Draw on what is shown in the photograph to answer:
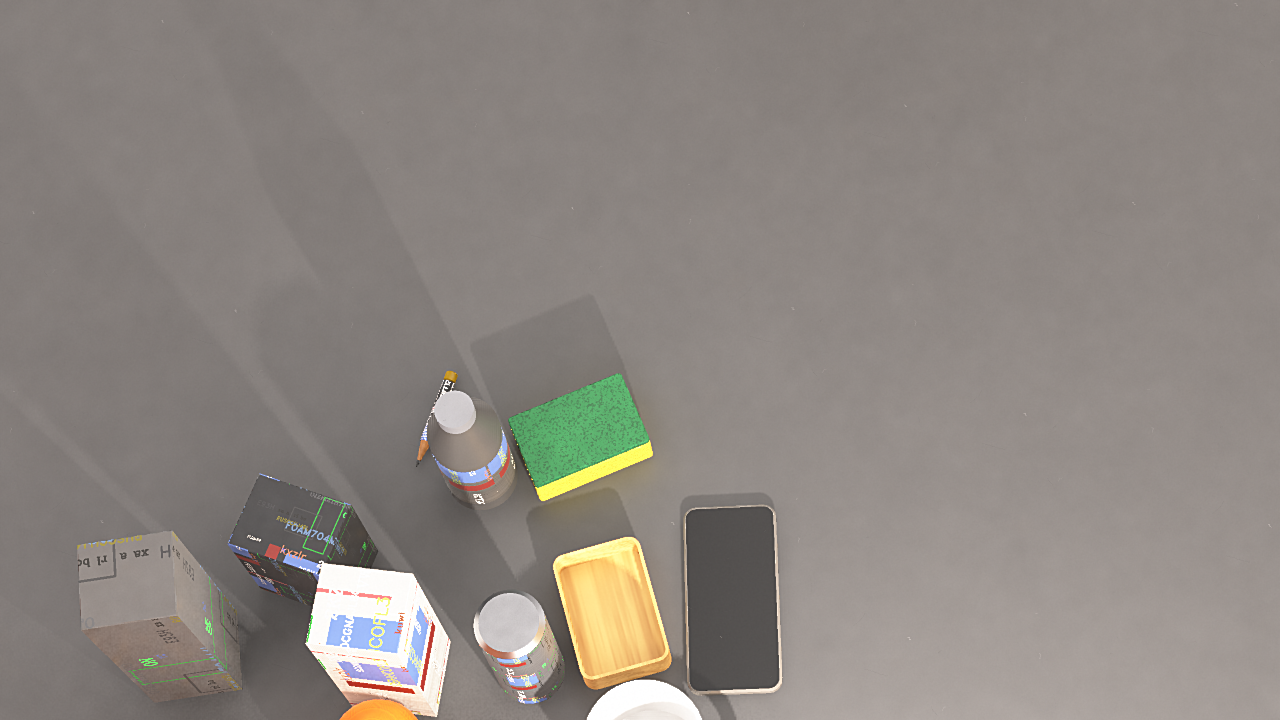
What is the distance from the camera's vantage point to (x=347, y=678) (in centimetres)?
189.7

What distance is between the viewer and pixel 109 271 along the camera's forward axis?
2.145m

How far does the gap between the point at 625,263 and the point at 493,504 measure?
235 mm

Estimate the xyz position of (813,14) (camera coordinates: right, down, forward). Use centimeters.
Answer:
(14.9, -29.7, 218.0)

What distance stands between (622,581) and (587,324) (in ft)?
0.737

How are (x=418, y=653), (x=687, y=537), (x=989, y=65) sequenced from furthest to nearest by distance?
(x=989, y=65) → (x=687, y=537) → (x=418, y=653)

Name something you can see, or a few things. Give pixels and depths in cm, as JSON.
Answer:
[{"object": "box", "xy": [159, 616], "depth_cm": 180.9}, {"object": "tray", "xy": [612, 613], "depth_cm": 198.7}]

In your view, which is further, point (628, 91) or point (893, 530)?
point (628, 91)

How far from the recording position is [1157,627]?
1947 millimetres

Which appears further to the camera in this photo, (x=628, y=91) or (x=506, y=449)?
(x=628, y=91)

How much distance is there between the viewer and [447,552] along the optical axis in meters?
2.022

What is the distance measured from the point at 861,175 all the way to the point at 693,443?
0.274 m

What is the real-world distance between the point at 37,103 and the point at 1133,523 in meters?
1.003

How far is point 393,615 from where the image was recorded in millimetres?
1820

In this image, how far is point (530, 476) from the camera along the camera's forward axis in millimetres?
2029

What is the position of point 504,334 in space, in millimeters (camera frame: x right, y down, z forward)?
(-112, -21, 2090)

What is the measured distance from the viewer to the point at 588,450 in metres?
2.004

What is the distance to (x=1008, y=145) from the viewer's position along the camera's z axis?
6.942 ft
